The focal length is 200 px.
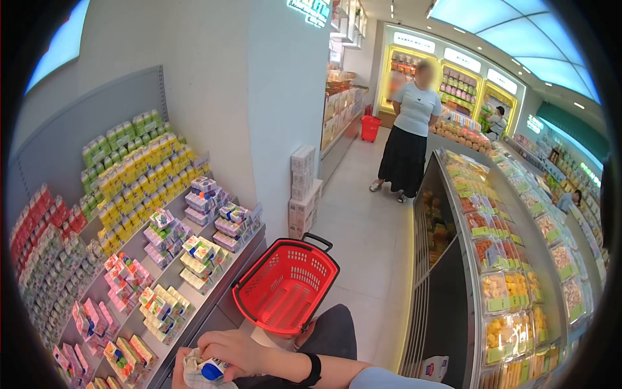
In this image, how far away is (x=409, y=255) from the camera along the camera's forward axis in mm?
1520

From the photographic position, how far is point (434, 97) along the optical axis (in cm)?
152.4

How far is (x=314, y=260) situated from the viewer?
105.2 cm

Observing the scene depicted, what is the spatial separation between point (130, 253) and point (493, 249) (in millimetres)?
1506

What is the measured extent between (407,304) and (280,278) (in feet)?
2.945

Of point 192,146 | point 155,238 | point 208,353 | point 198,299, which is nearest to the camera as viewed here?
point 208,353

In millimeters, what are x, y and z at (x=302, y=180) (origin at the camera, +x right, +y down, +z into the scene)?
(-63, -140, 1231)

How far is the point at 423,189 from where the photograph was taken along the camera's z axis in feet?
6.123

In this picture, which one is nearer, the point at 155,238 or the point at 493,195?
the point at 155,238

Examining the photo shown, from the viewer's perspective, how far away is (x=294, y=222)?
142.0 cm

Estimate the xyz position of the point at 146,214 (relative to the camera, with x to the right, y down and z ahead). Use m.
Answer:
(-0.698, 0.049, 0.625)

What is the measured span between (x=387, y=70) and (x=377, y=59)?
20.00 inches

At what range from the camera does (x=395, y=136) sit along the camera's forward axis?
1818mm

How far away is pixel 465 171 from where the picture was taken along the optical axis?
3.805ft

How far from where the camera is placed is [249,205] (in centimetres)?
93.3

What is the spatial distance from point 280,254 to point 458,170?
1.372 m

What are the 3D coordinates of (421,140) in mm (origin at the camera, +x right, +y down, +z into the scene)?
(1079, -613, 1696)

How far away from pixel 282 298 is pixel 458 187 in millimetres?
1313

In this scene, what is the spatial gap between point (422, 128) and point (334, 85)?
974mm

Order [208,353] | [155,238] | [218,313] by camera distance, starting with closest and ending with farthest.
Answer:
[208,353] < [155,238] < [218,313]

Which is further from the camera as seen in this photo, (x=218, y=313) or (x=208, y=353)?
(x=218, y=313)

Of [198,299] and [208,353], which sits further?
[198,299]

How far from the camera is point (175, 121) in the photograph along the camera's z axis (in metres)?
0.830
